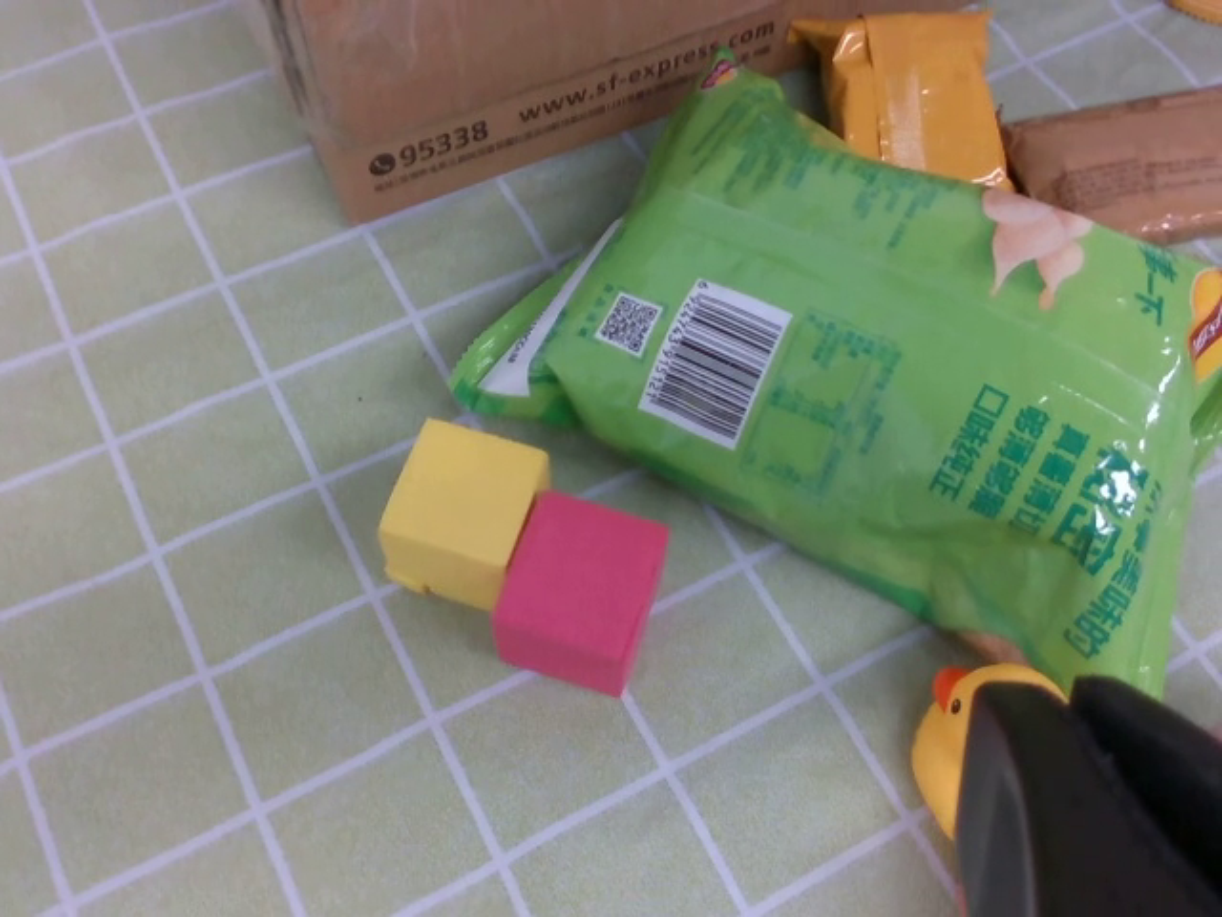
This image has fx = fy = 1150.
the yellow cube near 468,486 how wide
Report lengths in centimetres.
3.6 centimetres, roughly.

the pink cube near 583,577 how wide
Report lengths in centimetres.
3.8 centimetres, roughly.

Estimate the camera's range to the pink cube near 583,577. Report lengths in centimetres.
The camera is 29.5 centimetres from the pink cube near 583,577.

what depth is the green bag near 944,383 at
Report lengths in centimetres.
29.2 centimetres from the camera.

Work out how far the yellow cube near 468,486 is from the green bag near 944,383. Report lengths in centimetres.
Best guess: 12.6 centimetres.

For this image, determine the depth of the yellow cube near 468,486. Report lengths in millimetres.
Around 308 millimetres.

